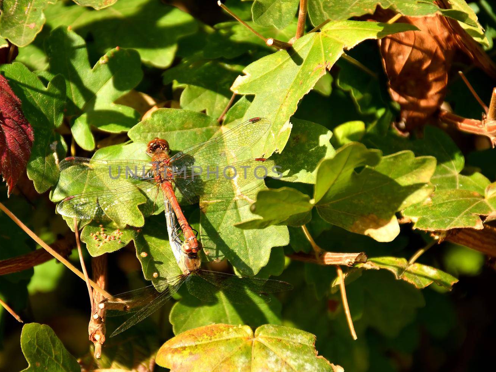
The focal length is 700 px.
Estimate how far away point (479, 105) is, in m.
0.219
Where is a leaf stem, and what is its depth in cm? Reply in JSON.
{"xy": [25, 228], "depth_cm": 19.0}
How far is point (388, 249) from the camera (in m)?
0.223
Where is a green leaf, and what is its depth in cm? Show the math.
Location: (300, 71)
Endpoints: (245, 116), (407, 24)
Apparent size = √((407 − 245)² + (116 − 24)²) = 186 px
Real size ≈ 4.9 cm
Distance from the camera = focal length × real size ÷ apparent size = 700 × 4.9 ÷ 186 = 18.4 cm
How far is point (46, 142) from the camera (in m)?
0.194
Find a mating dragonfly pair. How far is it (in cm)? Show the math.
Location: (189, 188)
Endpoints: (58, 203), (250, 201)
Apparent size = √((250 − 58)² + (203 − 201)²) = 192 px
Real size ≈ 5.3 cm
Distance from the camera = focal length × real size ÷ apparent size = 700 × 5.3 ÷ 192 = 19.3 cm
